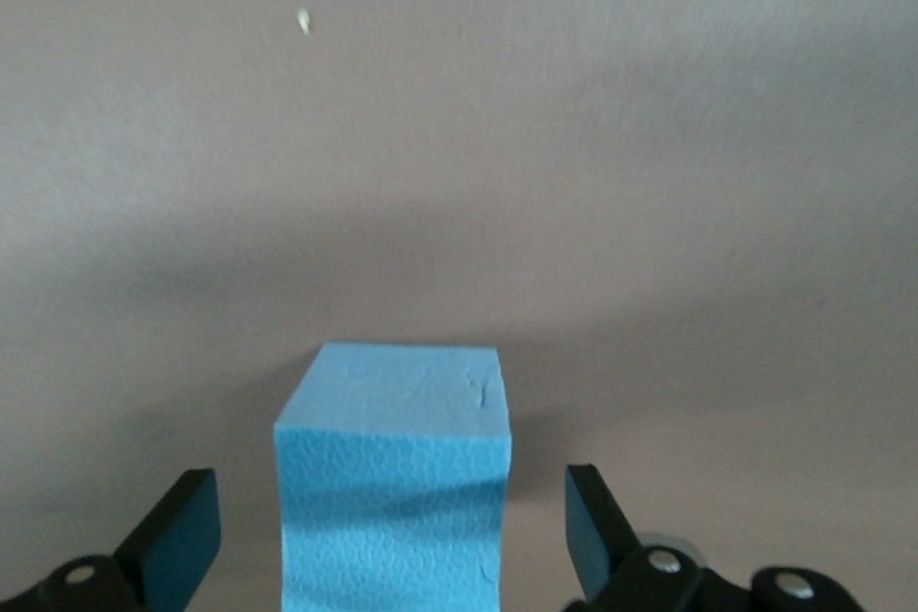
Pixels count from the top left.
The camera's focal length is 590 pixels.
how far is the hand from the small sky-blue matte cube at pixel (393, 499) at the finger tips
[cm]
~2 cm.

